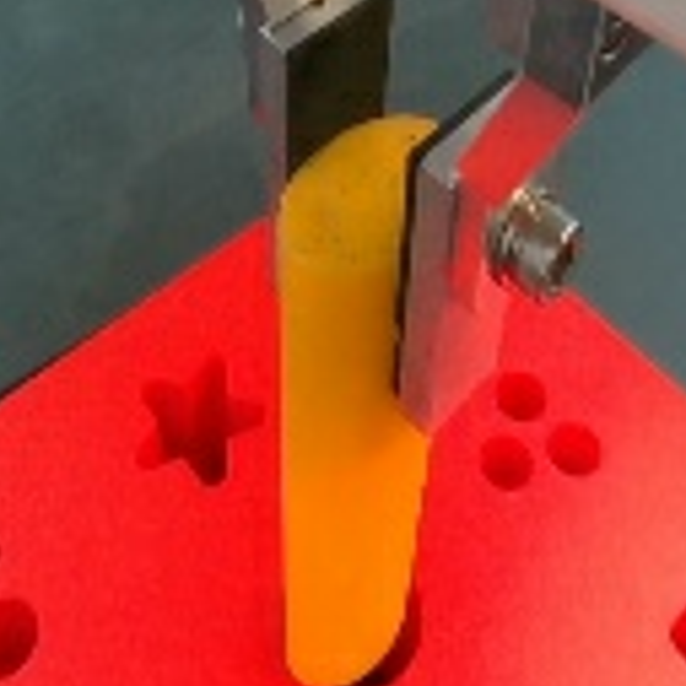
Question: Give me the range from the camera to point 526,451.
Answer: 23.9 centimeters

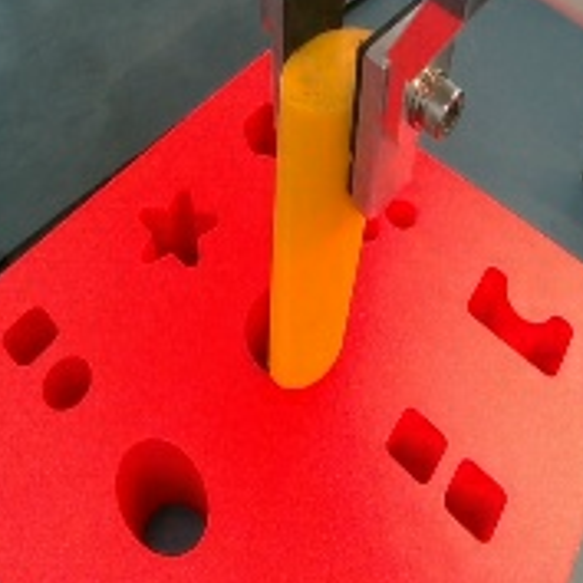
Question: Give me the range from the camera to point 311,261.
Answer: 16.0 centimeters

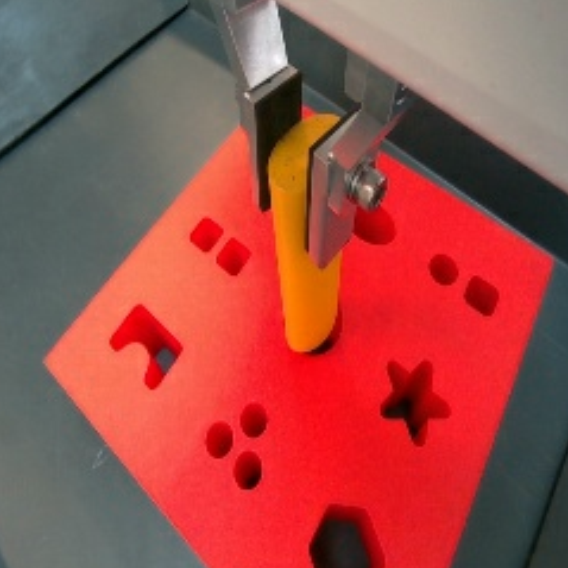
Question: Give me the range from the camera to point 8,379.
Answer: 27.4 centimeters

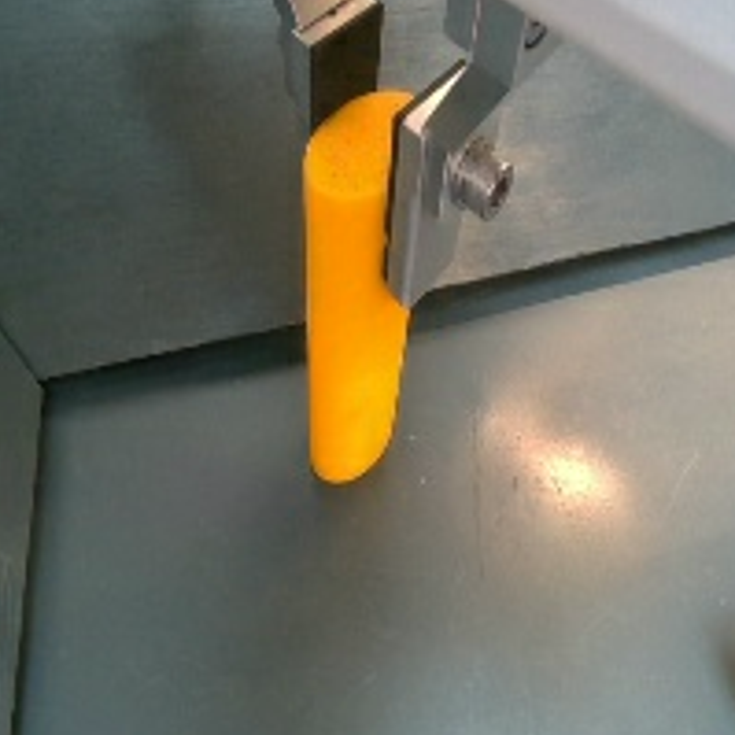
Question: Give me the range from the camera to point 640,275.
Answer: 25.4 centimeters

